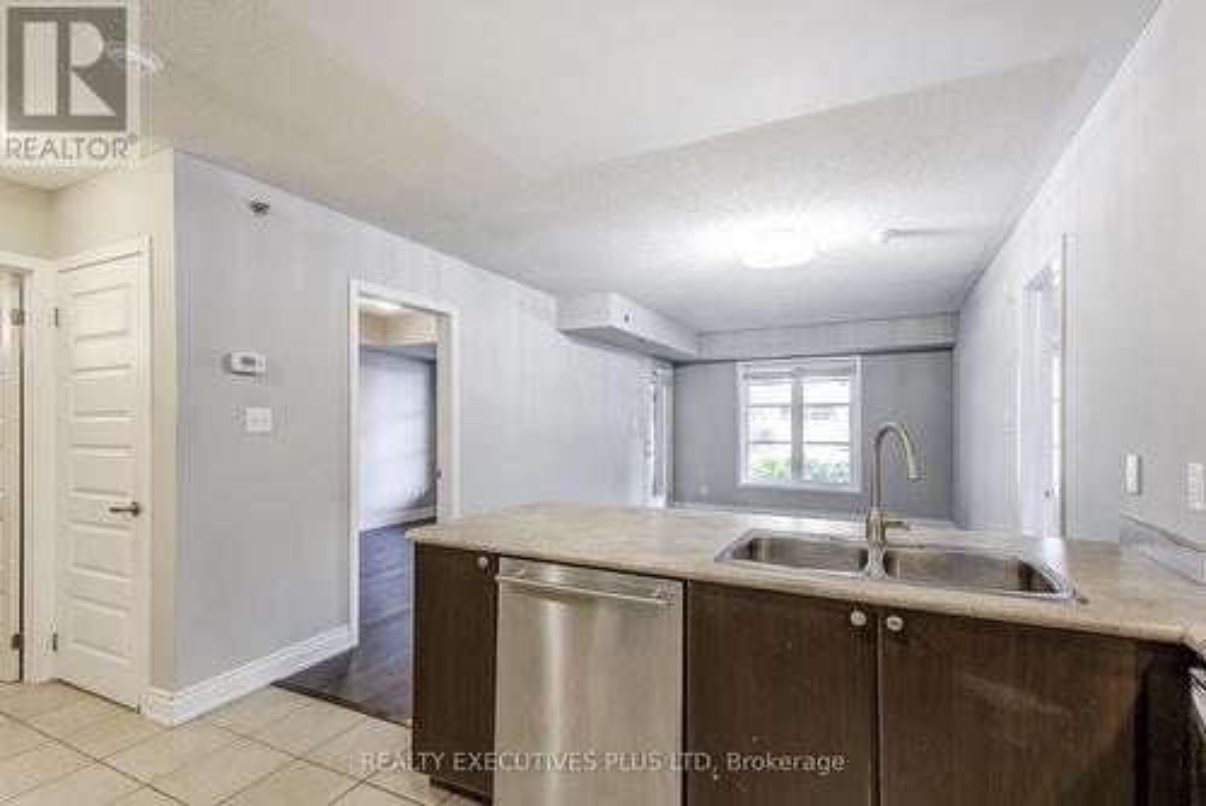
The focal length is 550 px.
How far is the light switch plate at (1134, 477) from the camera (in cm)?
171.7
